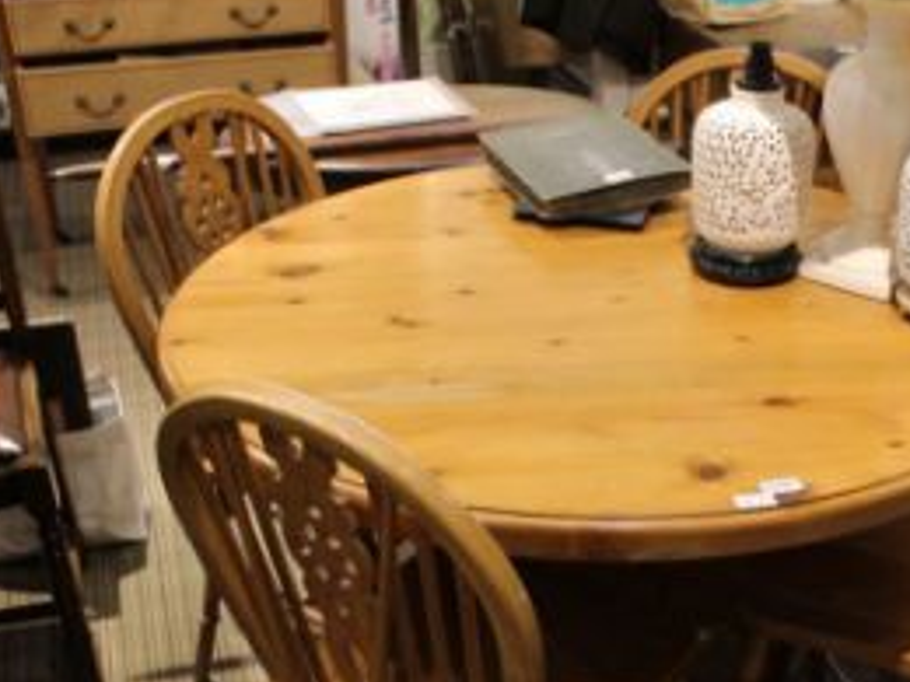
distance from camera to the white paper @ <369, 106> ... 310 cm
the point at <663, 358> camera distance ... 220 cm
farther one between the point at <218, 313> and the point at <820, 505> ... the point at <218, 313>
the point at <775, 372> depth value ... 217 cm
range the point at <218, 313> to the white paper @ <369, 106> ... 91 cm
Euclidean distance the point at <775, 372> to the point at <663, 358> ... 13 cm
